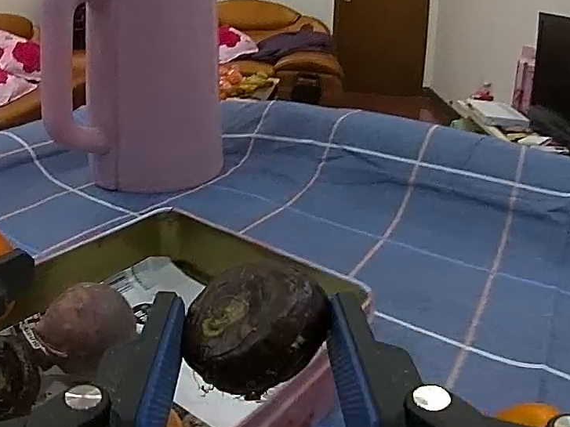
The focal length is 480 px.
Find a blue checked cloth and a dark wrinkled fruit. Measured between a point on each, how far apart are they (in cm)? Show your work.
Blue checked cloth: pixel (527, 276), depth ≈ 30.3 cm
Dark wrinkled fruit: pixel (256, 325), depth ≈ 10.7 cm
Offset across the image ≈ 20.2 cm
Depth offset = 30.3 - 10.7 = 19.6 cm
Straight-line distance = sqrt(offset across the image^2 + depth offset^2) = sqrt(20.2^2 + 19.6^2) = 28.1 cm
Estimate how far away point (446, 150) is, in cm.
39.9
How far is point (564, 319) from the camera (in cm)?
25.5
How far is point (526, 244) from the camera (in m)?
0.33
